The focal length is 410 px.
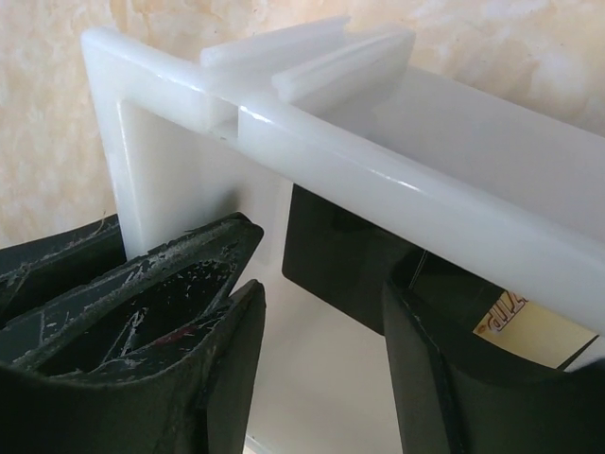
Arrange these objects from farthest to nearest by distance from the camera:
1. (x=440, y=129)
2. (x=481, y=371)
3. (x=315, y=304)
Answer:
(x=315, y=304)
(x=440, y=129)
(x=481, y=371)

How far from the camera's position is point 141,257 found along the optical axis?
0.349 ft

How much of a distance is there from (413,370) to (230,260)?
0.058m

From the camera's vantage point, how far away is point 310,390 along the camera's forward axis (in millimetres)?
215

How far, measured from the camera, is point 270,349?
0.742 ft

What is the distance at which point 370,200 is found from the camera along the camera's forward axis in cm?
7.8

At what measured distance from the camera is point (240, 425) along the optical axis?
11.6 centimetres

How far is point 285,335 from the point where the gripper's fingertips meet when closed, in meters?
0.082

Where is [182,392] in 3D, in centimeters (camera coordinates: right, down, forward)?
(-2.1, 2.9, 7.2)

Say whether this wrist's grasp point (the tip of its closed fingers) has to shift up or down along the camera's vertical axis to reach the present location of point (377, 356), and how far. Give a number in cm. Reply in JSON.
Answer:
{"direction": "down", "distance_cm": 4.0}

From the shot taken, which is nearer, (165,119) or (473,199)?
(473,199)

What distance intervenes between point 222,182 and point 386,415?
0.142m

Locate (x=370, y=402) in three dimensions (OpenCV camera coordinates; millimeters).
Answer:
(33, 86, 197)

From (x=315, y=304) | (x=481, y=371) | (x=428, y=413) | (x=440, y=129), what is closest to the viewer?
(x=481, y=371)

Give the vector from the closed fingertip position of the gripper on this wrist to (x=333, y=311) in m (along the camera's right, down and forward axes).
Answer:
(0.007, 0.021, 0.054)

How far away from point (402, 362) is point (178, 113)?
0.289ft

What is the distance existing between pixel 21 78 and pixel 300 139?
1.133 feet

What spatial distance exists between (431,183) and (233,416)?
0.260 feet

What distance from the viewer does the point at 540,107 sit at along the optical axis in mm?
147

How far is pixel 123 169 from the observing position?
97mm

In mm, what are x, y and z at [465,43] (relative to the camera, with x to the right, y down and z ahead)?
(66, -74, 159)

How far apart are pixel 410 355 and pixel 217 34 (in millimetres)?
198

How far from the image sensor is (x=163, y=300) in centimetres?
11.0

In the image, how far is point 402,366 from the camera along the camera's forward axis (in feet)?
0.381

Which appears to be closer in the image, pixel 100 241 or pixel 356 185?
pixel 356 185

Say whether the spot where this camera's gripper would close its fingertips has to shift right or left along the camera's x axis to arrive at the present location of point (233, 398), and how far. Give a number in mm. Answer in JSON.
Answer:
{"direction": "left", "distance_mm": 26}
